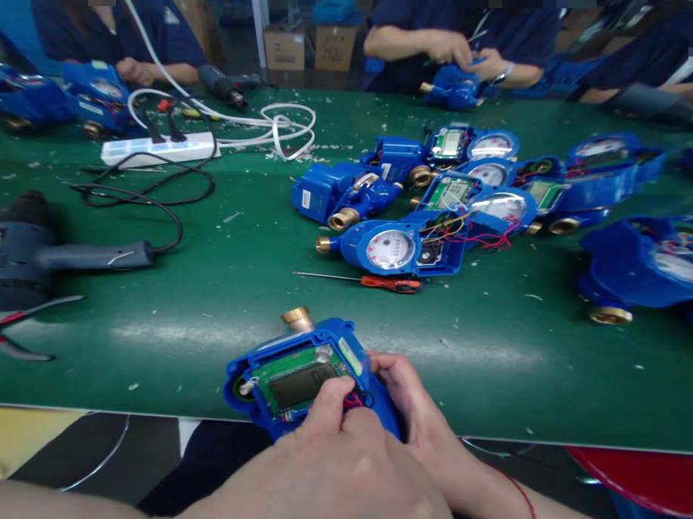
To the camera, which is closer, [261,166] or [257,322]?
[257,322]

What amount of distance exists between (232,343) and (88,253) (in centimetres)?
25.5

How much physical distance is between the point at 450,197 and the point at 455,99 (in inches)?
28.38

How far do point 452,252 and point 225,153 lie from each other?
0.562 metres

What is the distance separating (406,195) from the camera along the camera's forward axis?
48.6cm

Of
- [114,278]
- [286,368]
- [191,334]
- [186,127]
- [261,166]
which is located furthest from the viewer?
[186,127]

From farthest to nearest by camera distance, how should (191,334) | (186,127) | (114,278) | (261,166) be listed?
1. (186,127)
2. (261,166)
3. (114,278)
4. (191,334)

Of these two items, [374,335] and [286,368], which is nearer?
[286,368]

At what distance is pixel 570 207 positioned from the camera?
44.8 centimetres

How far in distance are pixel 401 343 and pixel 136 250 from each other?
385 mm

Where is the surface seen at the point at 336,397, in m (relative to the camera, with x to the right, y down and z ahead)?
(-0.006, 0.098, 0.125)

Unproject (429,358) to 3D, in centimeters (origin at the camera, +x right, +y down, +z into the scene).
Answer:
(9.4, 15.7, 29.8)

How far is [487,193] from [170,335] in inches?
19.27

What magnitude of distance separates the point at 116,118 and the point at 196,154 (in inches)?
9.34

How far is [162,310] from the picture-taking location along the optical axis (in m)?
0.276

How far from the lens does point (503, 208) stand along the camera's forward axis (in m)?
0.385

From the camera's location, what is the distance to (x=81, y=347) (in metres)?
0.231

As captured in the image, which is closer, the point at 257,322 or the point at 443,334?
the point at 257,322

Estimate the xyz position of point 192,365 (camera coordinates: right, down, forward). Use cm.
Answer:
(-17.4, 16.1, 24.2)

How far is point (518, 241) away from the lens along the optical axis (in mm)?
461

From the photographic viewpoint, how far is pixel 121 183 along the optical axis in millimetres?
414

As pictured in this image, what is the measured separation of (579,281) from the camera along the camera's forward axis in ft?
1.321

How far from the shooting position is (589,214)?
464mm
